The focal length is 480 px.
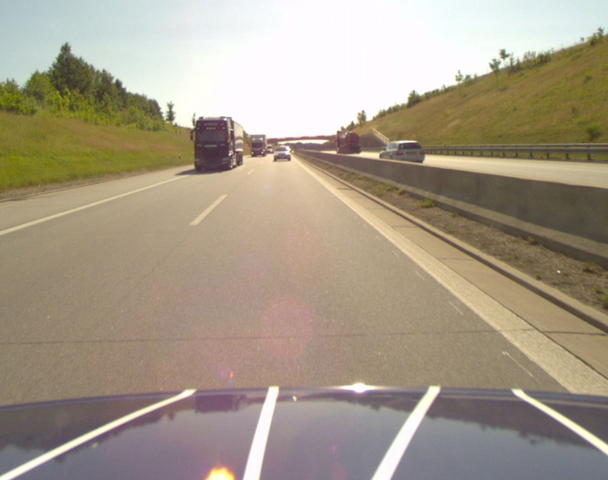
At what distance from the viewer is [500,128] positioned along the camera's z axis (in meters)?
46.7

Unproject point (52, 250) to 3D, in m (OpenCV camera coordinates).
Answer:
(-4.36, 0.15, 8.09)

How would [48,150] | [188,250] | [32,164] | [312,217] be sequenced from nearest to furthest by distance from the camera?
[188,250] → [312,217] → [32,164] → [48,150]

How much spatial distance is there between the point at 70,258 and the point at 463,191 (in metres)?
7.24

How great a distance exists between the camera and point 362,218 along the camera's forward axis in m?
10.7

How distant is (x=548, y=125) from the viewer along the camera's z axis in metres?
38.3

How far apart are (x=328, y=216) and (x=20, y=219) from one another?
7.76 meters

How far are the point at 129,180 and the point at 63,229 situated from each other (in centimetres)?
1735

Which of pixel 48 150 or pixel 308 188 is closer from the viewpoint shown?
pixel 308 188

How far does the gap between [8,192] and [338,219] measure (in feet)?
48.0

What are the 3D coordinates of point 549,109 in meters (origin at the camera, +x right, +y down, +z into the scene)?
(21.96, -12.02, 42.98)

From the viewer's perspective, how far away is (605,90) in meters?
39.3

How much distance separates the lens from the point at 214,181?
2245 cm

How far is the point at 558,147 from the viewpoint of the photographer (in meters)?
32.8

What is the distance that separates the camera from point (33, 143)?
26682mm

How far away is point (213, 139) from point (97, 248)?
24.3 m

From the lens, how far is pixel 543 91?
51157 mm

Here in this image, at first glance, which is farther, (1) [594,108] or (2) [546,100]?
(2) [546,100]

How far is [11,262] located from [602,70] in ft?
175

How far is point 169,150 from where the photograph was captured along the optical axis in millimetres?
55588

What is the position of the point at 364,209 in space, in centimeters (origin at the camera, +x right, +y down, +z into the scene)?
(145, -85, 1220)

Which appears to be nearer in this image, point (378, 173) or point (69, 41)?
point (378, 173)

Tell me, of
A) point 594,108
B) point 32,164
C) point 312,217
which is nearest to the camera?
point 312,217
